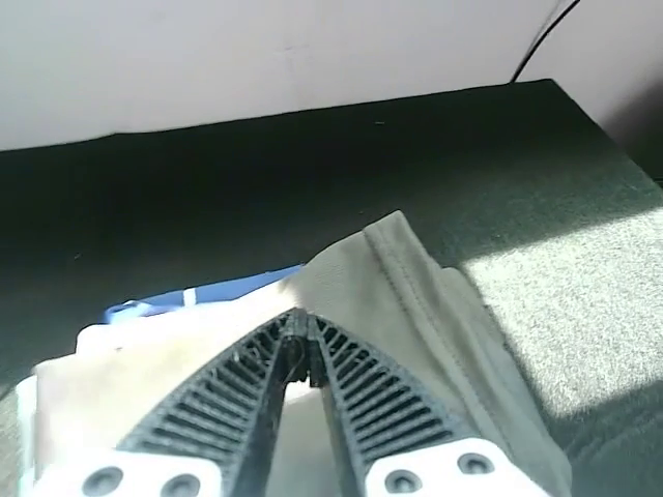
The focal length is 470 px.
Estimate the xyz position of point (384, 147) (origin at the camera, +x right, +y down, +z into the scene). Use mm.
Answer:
(48, -78, 390)

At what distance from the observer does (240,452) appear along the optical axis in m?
0.08

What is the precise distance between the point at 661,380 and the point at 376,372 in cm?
28.1

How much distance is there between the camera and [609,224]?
0.37 m

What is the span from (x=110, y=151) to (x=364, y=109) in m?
0.21

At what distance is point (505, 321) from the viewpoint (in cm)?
30.5

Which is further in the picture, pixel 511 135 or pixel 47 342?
pixel 511 135

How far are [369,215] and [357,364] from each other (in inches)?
9.62

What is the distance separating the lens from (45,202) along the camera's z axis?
31.2 centimetres

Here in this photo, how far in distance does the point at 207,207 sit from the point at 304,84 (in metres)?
0.14

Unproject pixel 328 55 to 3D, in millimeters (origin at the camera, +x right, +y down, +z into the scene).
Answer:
(2, -147, 373)

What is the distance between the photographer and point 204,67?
1.125ft

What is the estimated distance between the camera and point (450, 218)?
1.156 feet

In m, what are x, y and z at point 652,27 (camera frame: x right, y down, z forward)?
(0.331, -0.218, 0.475)

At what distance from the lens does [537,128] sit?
0.43 m

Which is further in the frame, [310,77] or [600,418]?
[310,77]

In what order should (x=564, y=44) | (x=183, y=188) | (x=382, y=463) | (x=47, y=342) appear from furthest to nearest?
1. (x=564, y=44)
2. (x=183, y=188)
3. (x=47, y=342)
4. (x=382, y=463)

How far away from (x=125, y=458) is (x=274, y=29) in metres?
0.32

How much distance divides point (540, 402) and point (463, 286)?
3.21 inches

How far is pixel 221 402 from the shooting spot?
0.306 ft

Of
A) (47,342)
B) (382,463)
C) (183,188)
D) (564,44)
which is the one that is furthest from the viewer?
(564,44)

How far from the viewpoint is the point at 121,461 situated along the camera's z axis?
0.07 meters
